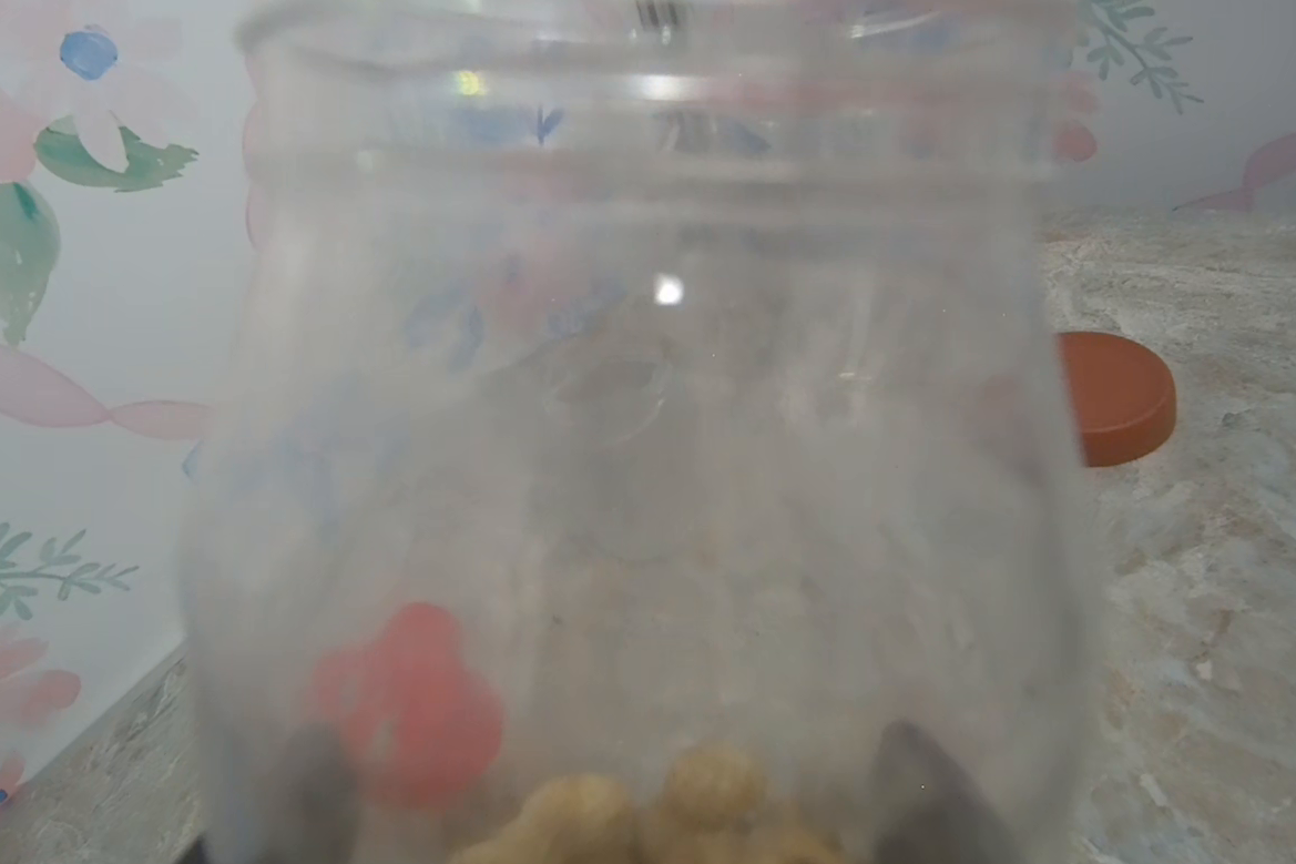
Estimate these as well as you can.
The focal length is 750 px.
* **approx. length of the brown lid at (1122, 388):** 69mm
